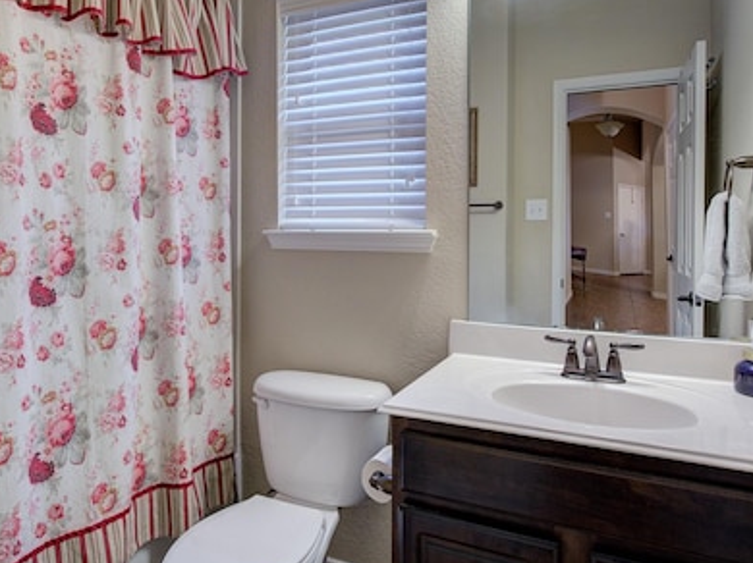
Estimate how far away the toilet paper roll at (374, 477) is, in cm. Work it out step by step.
Edges: (384, 445), (384, 504)
True size ≈ 15.8 cm
Size in pixels = 504 − 445 = 59 px
Focal length ≈ 510 px
Distance = focal length × true size ÷ size in pixels = 510 × 15.8 ÷ 59 = 136.6 cm
